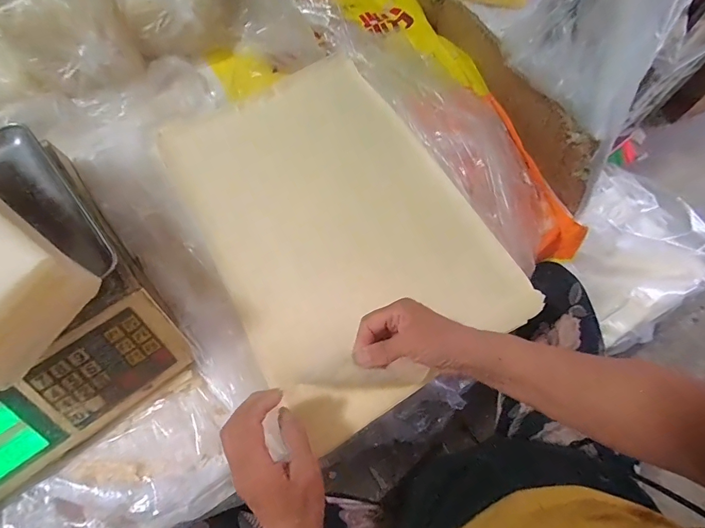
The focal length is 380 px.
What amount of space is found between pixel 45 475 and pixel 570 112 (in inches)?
27.80

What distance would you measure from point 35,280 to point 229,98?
0.411 m

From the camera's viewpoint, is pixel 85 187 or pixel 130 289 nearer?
pixel 130 289

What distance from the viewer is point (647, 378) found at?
0.291 m

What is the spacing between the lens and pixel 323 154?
54.9 cm

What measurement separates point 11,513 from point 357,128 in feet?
1.934

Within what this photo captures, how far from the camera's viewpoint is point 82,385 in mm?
370

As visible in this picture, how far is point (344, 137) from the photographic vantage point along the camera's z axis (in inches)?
21.94

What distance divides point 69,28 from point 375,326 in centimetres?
54.1

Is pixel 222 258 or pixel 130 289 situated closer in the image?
pixel 130 289

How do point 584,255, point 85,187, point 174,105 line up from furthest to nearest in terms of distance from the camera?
1. point 584,255
2. point 174,105
3. point 85,187

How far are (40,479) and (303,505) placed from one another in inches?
11.33

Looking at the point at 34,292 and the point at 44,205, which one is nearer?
the point at 34,292

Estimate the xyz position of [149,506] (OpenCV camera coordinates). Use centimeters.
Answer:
(-19.9, 23.9, 37.2)

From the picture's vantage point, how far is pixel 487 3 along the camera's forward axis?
24.35 inches

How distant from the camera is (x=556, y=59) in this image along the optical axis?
45.6 cm

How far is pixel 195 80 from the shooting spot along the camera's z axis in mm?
580

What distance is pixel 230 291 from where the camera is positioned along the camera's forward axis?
0.455 metres

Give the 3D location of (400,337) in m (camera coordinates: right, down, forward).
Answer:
(0.044, 0.069, 0.352)

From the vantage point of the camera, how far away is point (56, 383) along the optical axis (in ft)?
1.181

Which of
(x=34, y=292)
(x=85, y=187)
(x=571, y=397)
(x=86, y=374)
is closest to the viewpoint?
(x=34, y=292)

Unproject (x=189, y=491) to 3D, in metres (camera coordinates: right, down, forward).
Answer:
(-0.162, 0.226, 0.376)

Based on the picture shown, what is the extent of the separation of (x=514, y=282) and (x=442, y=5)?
1.544 ft
